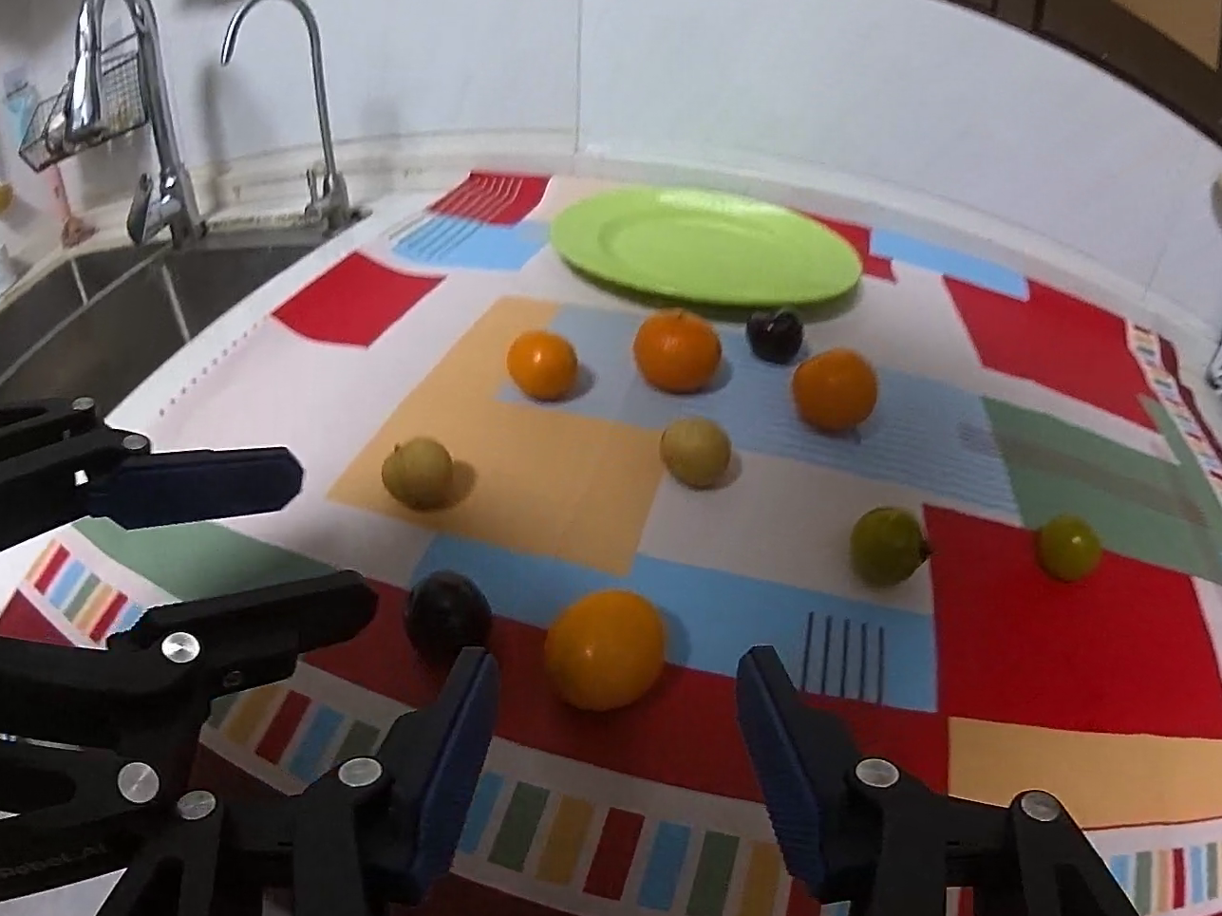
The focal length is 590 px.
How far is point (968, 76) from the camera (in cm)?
32.1
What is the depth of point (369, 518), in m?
0.211
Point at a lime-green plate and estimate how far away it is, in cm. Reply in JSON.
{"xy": [705, 245], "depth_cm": 39.7}
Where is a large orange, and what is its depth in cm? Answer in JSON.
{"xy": [607, 648], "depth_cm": 14.9}
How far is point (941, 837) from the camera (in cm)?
5.8
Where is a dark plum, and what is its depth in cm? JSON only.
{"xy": [445, 615], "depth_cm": 15.8}
